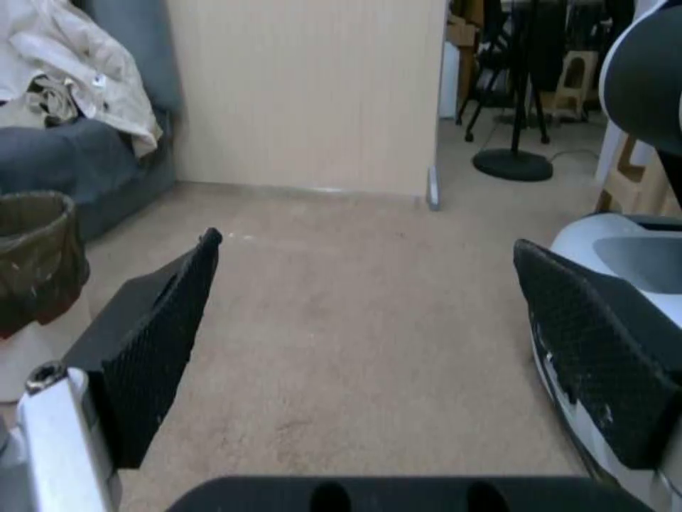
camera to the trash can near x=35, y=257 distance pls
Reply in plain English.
Relative to the camera, the trash can near x=35, y=257 sits at a depth of 60.5 centimeters.
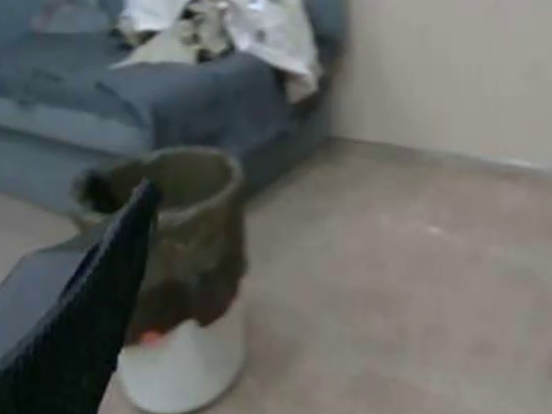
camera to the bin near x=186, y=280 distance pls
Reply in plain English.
Relative to the camera, the bin near x=186, y=280 sits at a depth of 67.8 centimeters.
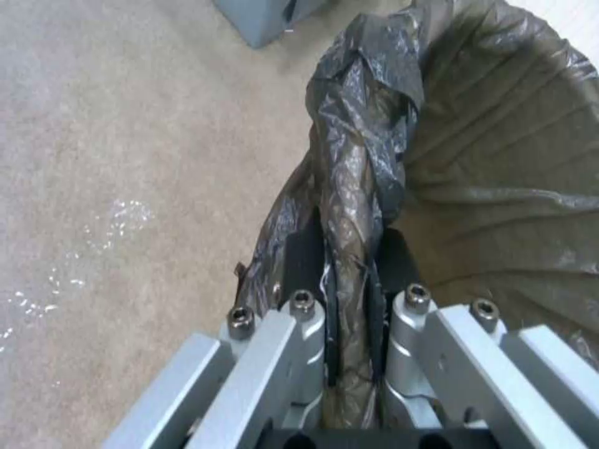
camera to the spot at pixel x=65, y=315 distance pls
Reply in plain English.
Relative to the camera, the spot at pixel x=65, y=315 sits at a depth of 33.6 centimeters.
